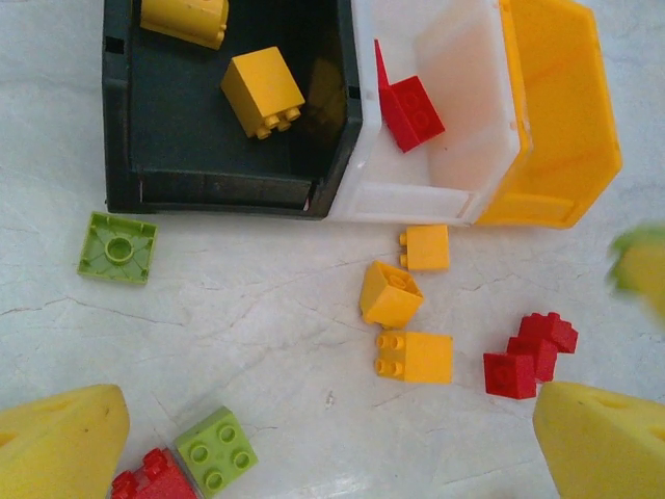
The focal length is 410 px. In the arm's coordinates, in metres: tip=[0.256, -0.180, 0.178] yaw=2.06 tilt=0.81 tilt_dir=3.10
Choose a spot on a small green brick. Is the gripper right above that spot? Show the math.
Small green brick: pixel (215, 451)
Going straight down, the gripper lands at: (194, 368)
Error right in the image ≈ 0.010 m
Error up in the image ≈ -0.041 m
Image right, in the arm's axes = (cos(yaw), sin(yaw)) = (cos(2.06), sin(2.06)) = (-0.470, 0.883)
Image up, in the arm's axes = (-sin(yaw), cos(yaw)) = (-0.883, -0.470)
Move = error right · image right + error up · image up = 0.010 · (-0.470, 0.883) + (-0.041) · (-0.883, -0.470) = (0.032, 0.028) m
New position = tip + move = (0.256, -0.180) + (0.032, 0.028) = (0.288, -0.152) m
Distance to move = √(0.032² + 0.028²) = 0.043 m
Lined up (within 0.02 m)? 0.043 ≥ 0.02, so no
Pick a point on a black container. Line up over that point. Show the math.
Black container: pixel (181, 153)
Going straight down, the gripper lands at: (194, 368)
Error right in the image ≈ -0.017 m
Error up in the image ≈ 0.126 m
Image right, in the arm's axes = (cos(yaw), sin(yaw)) = (cos(2.06), sin(2.06)) = (-0.470, 0.883)
Image up, in the arm's axes = (-sin(yaw), cos(yaw)) = (-0.883, -0.470)
Move = error right · image right + error up · image up = -0.017 · (-0.470, 0.883) + 0.126 · (-0.883, -0.470) = (-0.103, -0.074) m
New position = tip + move = (0.256, -0.180) + (-0.103, -0.074) = (0.153, -0.254) m
Distance to move = √((-0.103)² + (-0.074)²) = 0.127 m
Already lined up (within 0.02 m)? 0.127 ≥ 0.02, so no
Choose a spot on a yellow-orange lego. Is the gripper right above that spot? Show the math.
Yellow-orange lego: pixel (260, 87)
Going straight down, the gripper lands at: (194, 368)
Error right in the image ≈ 0.019 m
Error up in the image ≈ 0.160 m
Image right, in the arm's axes = (cos(yaw), sin(yaw)) = (cos(2.06), sin(2.06)) = (-0.470, 0.883)
Image up, in the arm's axes = (-sin(yaw), cos(yaw)) = (-0.883, -0.470)
Move = error right · image right + error up · image up = 0.019 · (-0.470, 0.883) + 0.160 · (-0.883, -0.470) = (-0.150, -0.058) m
New position = tip + move = (0.256, -0.180) + (-0.150, -0.058) = (0.106, -0.238) m
Distance to move = √((-0.150)² + (-0.058)²) = 0.161 m
Lined up (within 0.02 m)? 0.161 ≥ 0.02, so no
